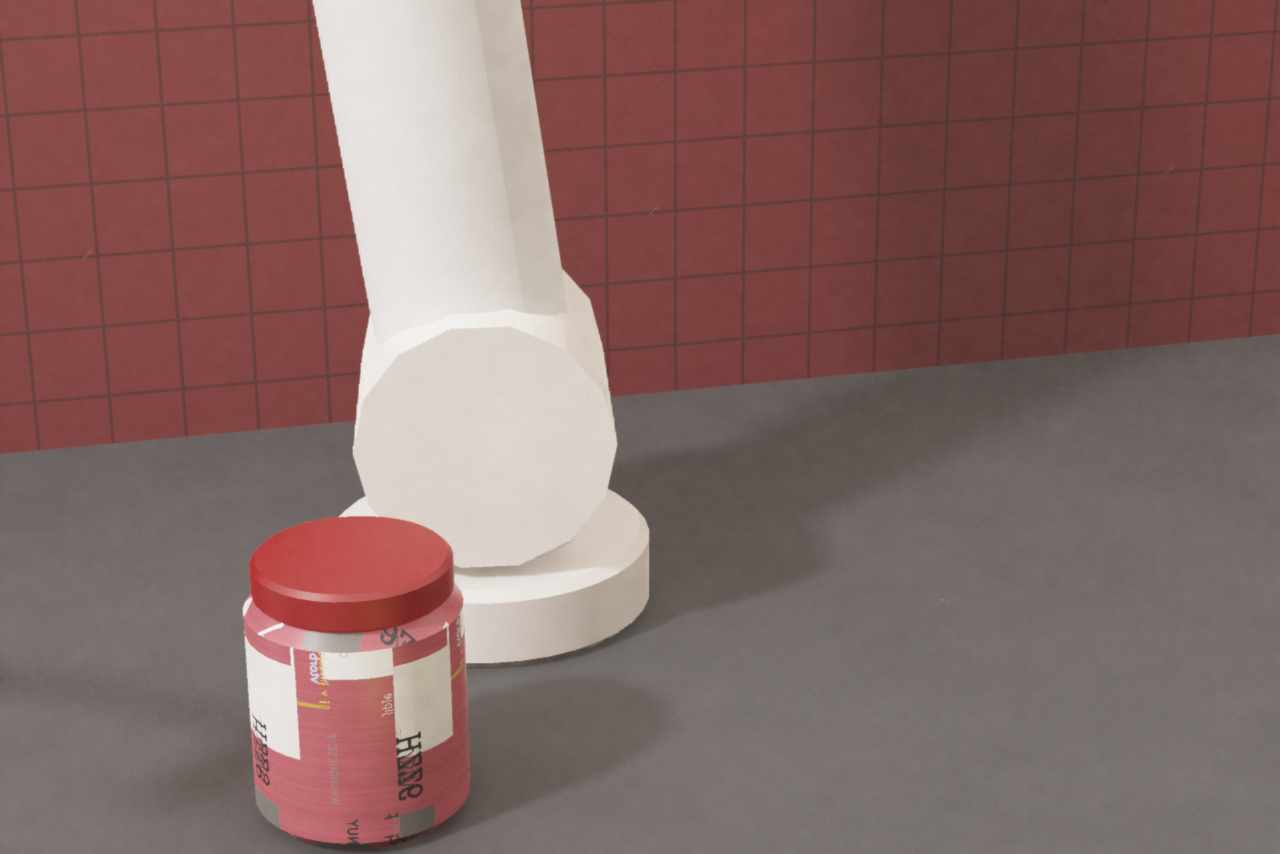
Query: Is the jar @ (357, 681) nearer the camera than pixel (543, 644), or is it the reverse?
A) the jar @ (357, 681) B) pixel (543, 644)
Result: A
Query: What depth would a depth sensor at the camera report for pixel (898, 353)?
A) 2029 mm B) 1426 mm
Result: B
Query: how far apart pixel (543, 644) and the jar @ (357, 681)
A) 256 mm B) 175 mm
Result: B
